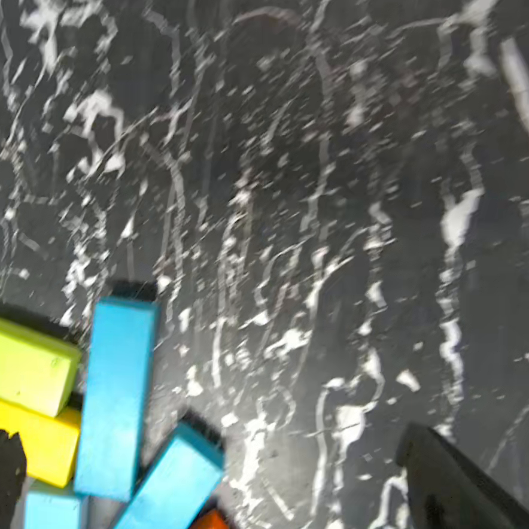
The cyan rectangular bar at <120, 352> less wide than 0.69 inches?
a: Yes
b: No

b: No

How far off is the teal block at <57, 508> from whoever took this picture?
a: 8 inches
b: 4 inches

a: 8 inches

